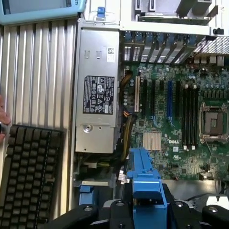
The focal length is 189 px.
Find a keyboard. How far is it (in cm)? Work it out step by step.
Position in the image: (28, 177)
Endpoints: (3, 175), (54, 184)
Apparent span = sqrt((54 - 3)^2 + (184 - 175)^2) = 52 px
Physical span: about 12.1 cm
Distance from the camera = focal length * physical span / apparent span = 189 * 12.1 / 52 = 44.0 cm
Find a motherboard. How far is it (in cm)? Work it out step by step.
Position in the image: (188, 124)
Endpoints: (186, 63), (186, 179)
Apparent span = 179 - 63 = 116 px
Physical span: about 29.2 cm
Distance from the camera = focal length * physical span / apparent span = 189 * 29.2 / 116 = 47.6 cm
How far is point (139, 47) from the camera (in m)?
0.384
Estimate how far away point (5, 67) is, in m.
0.482
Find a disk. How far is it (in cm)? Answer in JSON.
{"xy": [145, 179], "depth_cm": 11.8}
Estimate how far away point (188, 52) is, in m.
0.397
